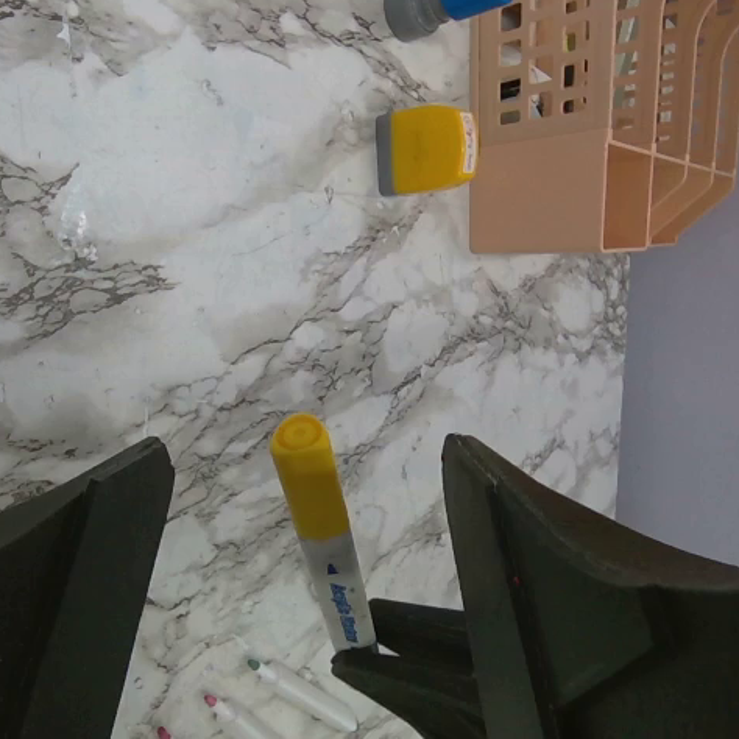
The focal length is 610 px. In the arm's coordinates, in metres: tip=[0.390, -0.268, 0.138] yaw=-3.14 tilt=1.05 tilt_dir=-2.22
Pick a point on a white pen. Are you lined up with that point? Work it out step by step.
White pen: at (286, 683)
Where the gripper would land if lowered vertically: (83, 397)
Error right in the picture ≈ 0.100 m
Error up in the picture ≈ -0.163 m
Picture right, in the arm's axes = (cos(yaw), sin(yaw)) = (cos(-3.14), sin(-3.14)) = (-1.000, -0.002)
Picture up, in the arm's axes = (-sin(yaw), cos(yaw)) = (0.002, -1.000)
Move = error right * picture right + error up * picture up = 0.100 * (-1.000, -0.002) + (-0.163) * (0.002, -1.000) = (-0.100, 0.163) m
Target = tip + move = (0.390, -0.268) + (-0.100, 0.163) = (0.290, -0.105) m
Distance to move = sqrt((-0.100)^2 + 0.163^2) = 0.191 m
Lined up (within 0.02 m)? 0.191 >= 0.02, so no
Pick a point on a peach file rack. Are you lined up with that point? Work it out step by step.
Peach file rack: at (607, 91)
Where the gripper would land if lowered vertically: (83, 397)
Error right in the picture ≈ 0.258 m
Error up in the picture ≈ 0.153 m
Picture right, in the arm's axes = (cos(yaw), sin(yaw)) = (cos(-3.14), sin(-3.14)) = (-1.000, -0.002)
Picture up, in the arm's axes = (-sin(yaw), cos(yaw)) = (0.002, -1.000)
Move = error right * picture right + error up * picture up = 0.258 * (-1.000, -0.002) + 0.153 * (0.002, -1.000) = (-0.258, -0.154) m
Target = tip + move = (0.390, -0.268) + (-0.258, -0.154) = (0.132, -0.422) m
Distance to move = sqrt((-0.258)^2 + (-0.154)^2) = 0.300 m
Lined up (within 0.02 m)? 0.300 >= 0.02, so no
